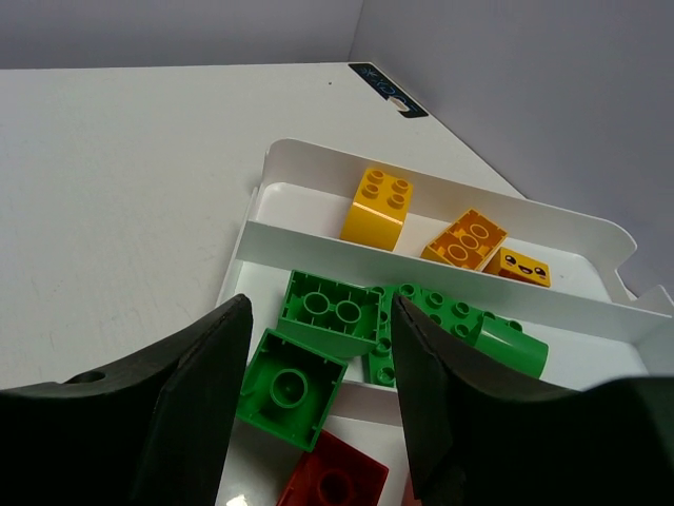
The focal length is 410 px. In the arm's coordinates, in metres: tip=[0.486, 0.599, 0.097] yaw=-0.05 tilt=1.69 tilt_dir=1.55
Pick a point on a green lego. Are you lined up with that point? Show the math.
Green lego: pixel (291, 380)
Where the gripper would land if lowered vertically: (288, 388)
Error right in the picture ≈ -0.005 m
Error up in the picture ≈ -0.021 m
Picture right, in the arm's axes = (cos(yaw), sin(yaw)) = (cos(-0.05), sin(-0.05)) = (0.999, -0.050)
Picture up, in the arm's axes = (-sin(yaw), cos(yaw)) = (0.050, 0.999)
Move = error right × picture right + error up × picture up = -0.005 × (0.999, -0.050) + (-0.021) × (0.050, 0.999) = (-0.006, -0.021) m
New position = tip + move = (0.486, 0.599) + (-0.006, -0.021) = (0.480, 0.578) m
Distance to move = √((-0.006)² + (-0.021)²) = 0.022 m
Lined up (within 0.02 m)? 0.022 ≥ 0.02, so no
